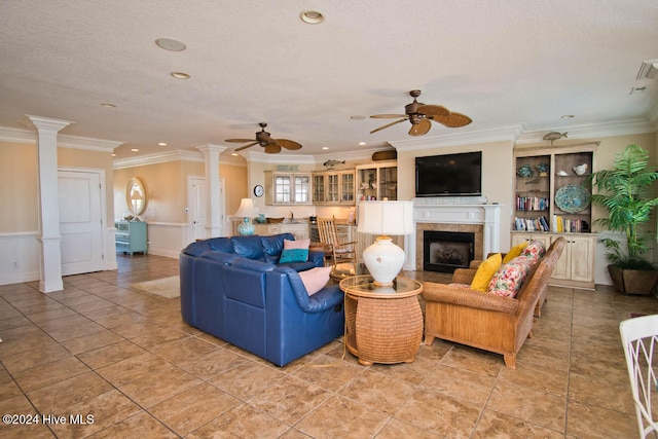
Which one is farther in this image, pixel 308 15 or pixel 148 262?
pixel 148 262

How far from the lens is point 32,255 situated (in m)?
6.22

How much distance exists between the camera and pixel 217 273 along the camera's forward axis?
10.9 feet

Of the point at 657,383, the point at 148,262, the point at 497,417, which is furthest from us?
the point at 148,262

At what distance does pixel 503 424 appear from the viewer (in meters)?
2.13

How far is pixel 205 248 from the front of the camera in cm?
418

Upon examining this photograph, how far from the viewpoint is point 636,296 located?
4.98 m

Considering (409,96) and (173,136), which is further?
(173,136)

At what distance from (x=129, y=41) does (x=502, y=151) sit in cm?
547

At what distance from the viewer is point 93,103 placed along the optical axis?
4.39 metres

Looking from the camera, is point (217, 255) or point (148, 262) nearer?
point (217, 255)

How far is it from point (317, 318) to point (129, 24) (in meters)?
2.68

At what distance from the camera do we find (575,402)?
2.36m

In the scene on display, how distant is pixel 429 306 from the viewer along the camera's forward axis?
3.29 meters

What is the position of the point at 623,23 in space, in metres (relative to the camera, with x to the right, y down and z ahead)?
(2.08, -1.39, 2.48)

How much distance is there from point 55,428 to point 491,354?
326 centimetres

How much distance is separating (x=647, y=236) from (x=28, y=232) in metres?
10.1

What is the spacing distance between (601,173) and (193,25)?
5.91 metres

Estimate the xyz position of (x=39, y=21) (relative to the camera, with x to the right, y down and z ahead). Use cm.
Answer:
(-202, -138, 245)

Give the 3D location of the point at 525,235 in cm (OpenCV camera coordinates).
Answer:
(324, 27, 577)

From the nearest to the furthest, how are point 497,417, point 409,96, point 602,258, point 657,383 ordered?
point 657,383 → point 497,417 → point 409,96 → point 602,258

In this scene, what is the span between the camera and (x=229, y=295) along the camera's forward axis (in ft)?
10.5

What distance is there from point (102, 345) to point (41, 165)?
11.7ft
